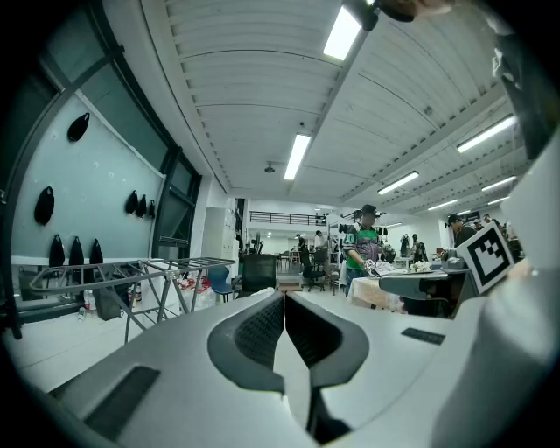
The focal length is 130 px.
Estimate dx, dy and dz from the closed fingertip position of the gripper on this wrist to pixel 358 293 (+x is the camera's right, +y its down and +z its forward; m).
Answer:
(0.771, 0.664, 1.036)

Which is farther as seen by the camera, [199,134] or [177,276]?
[199,134]

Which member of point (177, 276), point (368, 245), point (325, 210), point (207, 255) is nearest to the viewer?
point (177, 276)

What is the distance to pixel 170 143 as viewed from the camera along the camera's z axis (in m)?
1.49

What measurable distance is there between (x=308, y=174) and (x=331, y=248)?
229.8 centimetres

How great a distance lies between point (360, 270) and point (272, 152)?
95.75 inches

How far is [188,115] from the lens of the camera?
4.132 feet

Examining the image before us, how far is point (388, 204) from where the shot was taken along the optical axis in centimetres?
391.6

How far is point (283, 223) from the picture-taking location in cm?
447.2

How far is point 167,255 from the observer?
2.07 metres

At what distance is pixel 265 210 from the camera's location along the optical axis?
4.52 metres

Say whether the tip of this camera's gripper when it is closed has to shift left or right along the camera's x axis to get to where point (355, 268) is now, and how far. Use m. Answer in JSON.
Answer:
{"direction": "right", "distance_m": 0.908}

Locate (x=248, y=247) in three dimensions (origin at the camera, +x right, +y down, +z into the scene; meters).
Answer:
(-1.109, 0.824, 4.415)

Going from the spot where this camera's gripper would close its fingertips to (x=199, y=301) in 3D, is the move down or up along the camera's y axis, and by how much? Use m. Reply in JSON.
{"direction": "down", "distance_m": 0.863}

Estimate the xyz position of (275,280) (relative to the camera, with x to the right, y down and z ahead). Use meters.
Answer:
(-0.087, 0.794, 1.747)

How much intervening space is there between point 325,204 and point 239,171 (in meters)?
2.81

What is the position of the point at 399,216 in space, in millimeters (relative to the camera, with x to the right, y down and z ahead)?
(4269, -237, 3877)

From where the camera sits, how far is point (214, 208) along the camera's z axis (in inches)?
98.79

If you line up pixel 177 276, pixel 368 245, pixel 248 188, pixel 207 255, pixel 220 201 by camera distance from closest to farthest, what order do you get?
pixel 177 276 < pixel 368 245 < pixel 207 255 < pixel 220 201 < pixel 248 188

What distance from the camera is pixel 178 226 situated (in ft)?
6.78

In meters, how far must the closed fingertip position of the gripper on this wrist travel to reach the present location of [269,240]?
4.55

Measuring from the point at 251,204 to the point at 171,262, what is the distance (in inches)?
148.34

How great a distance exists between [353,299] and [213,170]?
327.3 centimetres

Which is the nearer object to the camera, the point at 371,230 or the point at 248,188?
the point at 371,230

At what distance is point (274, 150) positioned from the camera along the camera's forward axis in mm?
2301

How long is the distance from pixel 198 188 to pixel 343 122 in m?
2.92

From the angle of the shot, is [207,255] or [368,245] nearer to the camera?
[368,245]
